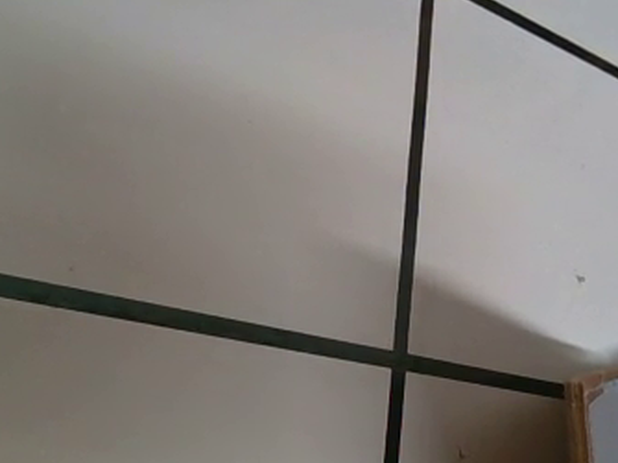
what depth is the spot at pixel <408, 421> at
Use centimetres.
16 centimetres
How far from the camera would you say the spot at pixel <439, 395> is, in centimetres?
16 centimetres
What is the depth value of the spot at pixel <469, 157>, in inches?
7 inches
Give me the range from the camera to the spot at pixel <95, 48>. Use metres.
0.14 metres
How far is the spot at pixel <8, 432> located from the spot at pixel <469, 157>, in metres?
0.12 metres
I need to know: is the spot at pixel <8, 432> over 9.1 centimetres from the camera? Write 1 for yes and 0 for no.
1
